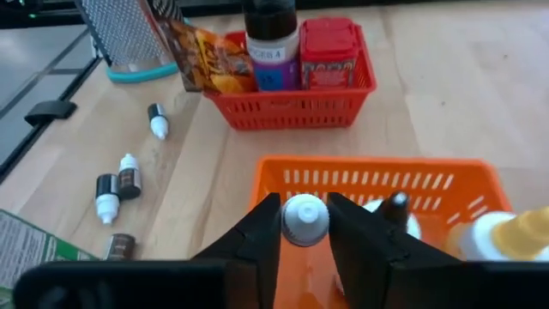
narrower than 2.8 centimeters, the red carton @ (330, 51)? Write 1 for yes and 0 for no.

0

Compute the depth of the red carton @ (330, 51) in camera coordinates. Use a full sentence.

Measured from the camera, the red carton @ (330, 51) is 22.7 centimeters away.

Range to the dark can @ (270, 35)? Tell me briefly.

The dark can @ (270, 35) sits 22.7 centimeters from the camera.

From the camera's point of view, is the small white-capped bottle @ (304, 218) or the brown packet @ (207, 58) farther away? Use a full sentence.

Depth comparison of the brown packet @ (207, 58) and the small white-capped bottle @ (304, 218): the farther is the brown packet.

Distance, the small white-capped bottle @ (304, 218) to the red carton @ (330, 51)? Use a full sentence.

The real-world distance between the small white-capped bottle @ (304, 218) and the red carton @ (330, 51) is approximately 17.6 centimeters.

